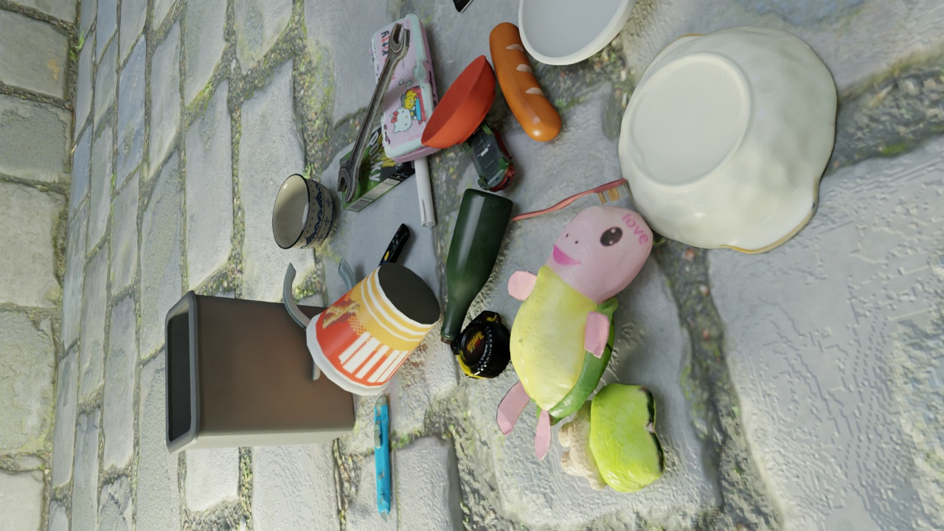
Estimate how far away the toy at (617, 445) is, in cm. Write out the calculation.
Endpoints: (617, 383), (617, 491)
Real size: about 9.5 cm
Apparent size = 491 - 383 = 108 px
Focal length: about 680 px
Depth = focal length * real size / apparent size = 680 * 9.5 / 108 = 59.8 cm
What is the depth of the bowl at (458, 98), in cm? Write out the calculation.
Endpoints: (485, 56), (425, 145)
Real size: about 12.3 cm
Apparent size = sqrt((485 - 425)^2 + (145 - 56)^2) = 107 px
Depth = focal length * real size / apparent size = 680 * 12.3 / 107 = 78.2 cm
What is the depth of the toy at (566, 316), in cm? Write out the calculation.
Endpoints: (634, 211), (538, 459)
Real size: about 24.2 cm
Apparent size = sqrt((634 - 538)^2 + (459 - 211)^2) = 266 px
Depth = focal length * real size / apparent size = 680 * 24.2 / 266 = 61.9 cm
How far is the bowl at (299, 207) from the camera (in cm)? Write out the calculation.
Endpoints: (300, 174), (300, 248)
Real size: about 11.4 cm
Apparent size = 248 - 174 = 74 px
Depth = focal length * real size / apparent size = 680 * 11.4 / 74 = 104.8 cm
